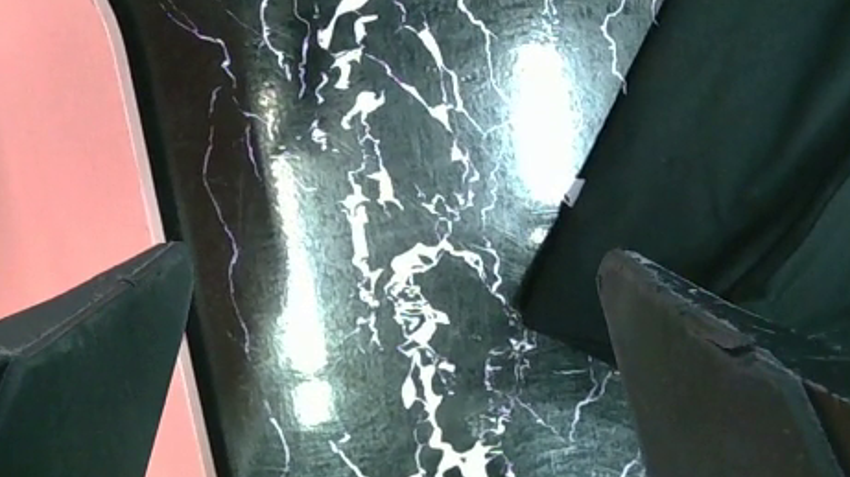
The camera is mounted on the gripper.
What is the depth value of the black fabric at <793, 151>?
Its depth is about 0.338 metres.

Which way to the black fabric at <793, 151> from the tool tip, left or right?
right

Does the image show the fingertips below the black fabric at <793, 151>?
Yes.

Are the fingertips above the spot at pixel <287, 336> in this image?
Yes.

